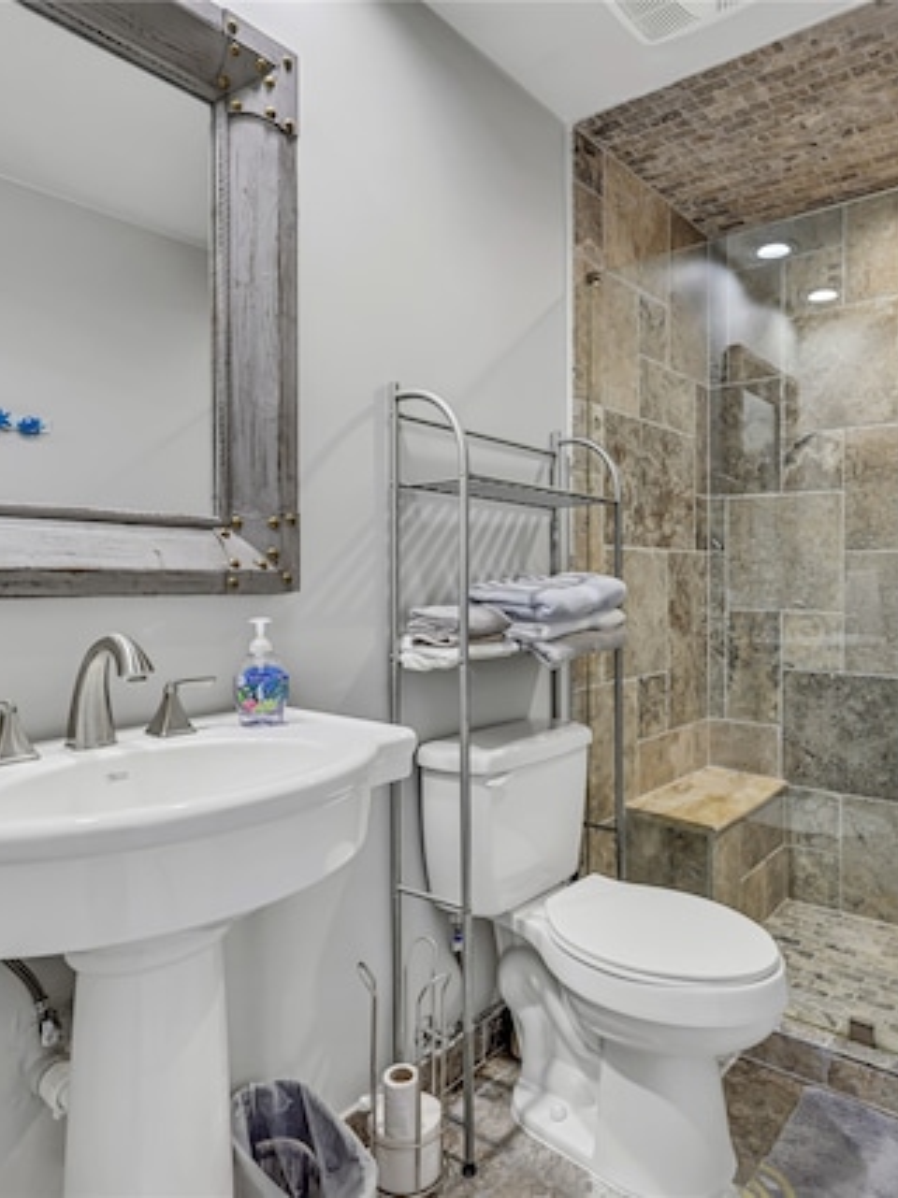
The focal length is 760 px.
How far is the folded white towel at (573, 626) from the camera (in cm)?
156.5
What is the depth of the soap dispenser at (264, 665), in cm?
121.0
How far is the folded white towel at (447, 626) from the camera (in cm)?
152.9
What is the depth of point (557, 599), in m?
1.585
